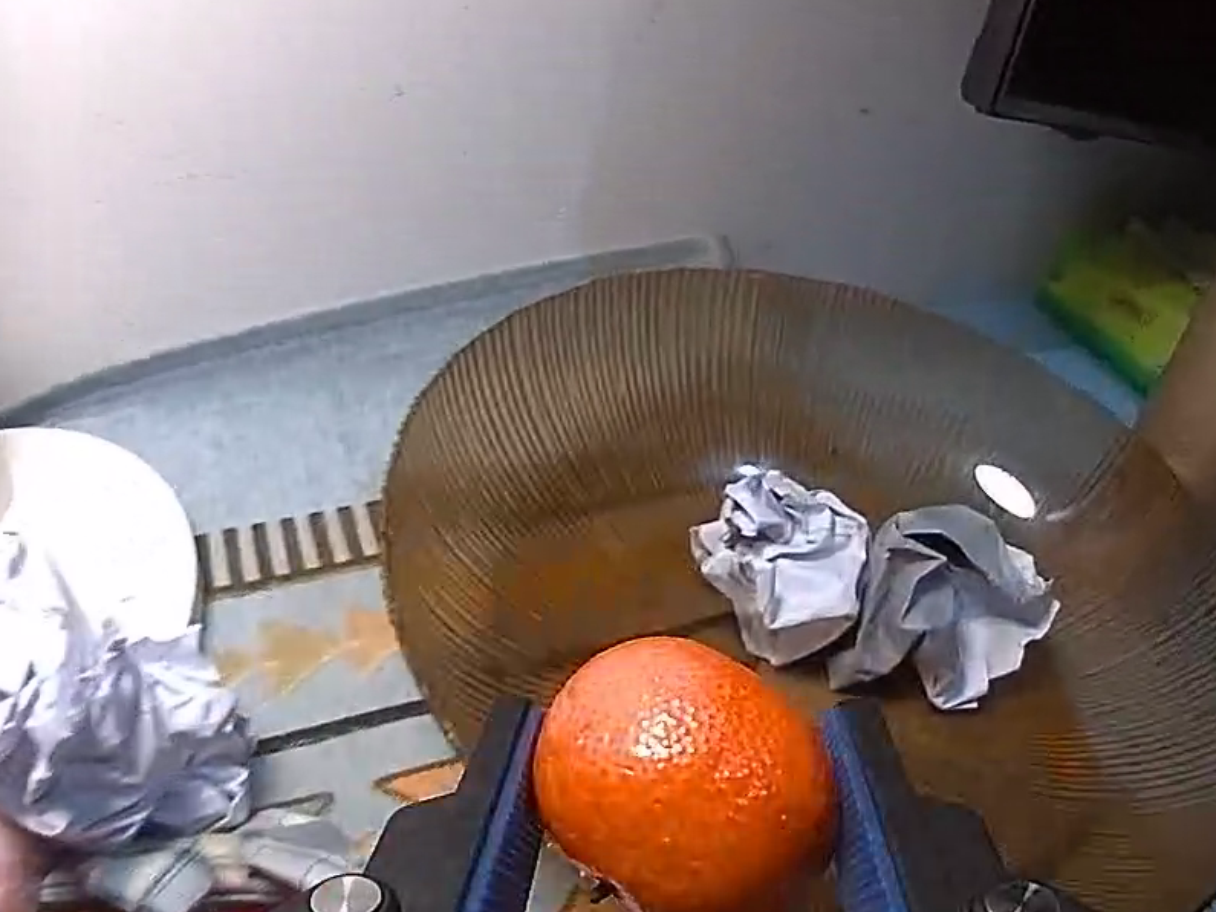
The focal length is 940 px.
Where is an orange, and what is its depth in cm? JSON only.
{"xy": [684, 782], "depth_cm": 9.8}
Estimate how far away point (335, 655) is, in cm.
27.1
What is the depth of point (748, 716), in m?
0.10
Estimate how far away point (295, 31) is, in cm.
27.4
